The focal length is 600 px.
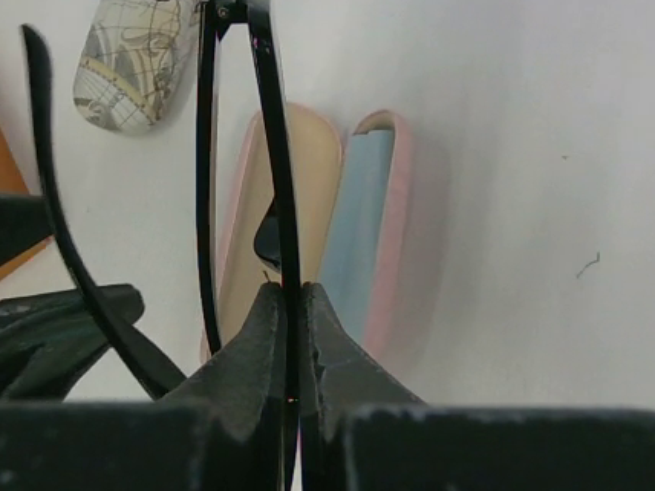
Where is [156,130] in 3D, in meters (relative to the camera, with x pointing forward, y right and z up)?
(0.383, -0.111, 0.075)

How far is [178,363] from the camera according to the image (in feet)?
1.153

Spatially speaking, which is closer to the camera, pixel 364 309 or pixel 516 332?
pixel 364 309

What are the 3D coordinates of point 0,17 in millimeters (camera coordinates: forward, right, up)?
(432, -246, 172)

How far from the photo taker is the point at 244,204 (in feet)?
1.000

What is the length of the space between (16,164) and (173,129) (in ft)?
0.398

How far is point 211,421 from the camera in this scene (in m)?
0.035

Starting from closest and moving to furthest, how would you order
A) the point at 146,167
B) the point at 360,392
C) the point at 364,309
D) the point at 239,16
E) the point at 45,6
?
the point at 360,392, the point at 239,16, the point at 364,309, the point at 146,167, the point at 45,6

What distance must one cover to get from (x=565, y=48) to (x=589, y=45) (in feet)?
0.041

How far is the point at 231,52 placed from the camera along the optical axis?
0.380 metres

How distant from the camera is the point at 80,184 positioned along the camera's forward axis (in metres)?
0.390

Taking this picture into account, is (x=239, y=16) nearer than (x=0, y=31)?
Yes

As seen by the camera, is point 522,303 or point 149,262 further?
point 149,262

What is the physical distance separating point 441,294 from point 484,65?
0.435ft

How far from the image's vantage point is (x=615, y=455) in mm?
34

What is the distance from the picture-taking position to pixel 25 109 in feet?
1.349

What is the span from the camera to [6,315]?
0.126m

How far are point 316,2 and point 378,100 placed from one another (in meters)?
0.080

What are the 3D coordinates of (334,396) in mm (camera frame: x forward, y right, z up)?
(80, 1, -20)

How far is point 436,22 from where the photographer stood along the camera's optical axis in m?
0.351

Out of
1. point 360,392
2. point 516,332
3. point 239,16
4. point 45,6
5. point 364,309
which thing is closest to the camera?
point 360,392

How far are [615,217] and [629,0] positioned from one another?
0.122m

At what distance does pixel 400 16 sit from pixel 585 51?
0.349ft
